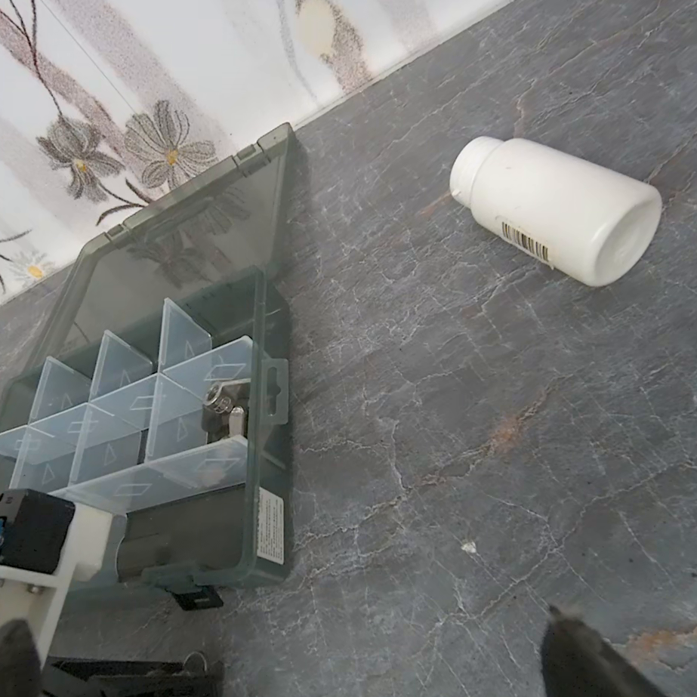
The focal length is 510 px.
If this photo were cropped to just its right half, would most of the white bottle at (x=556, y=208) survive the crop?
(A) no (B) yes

B

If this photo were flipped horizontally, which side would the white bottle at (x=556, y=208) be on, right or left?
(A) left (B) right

A

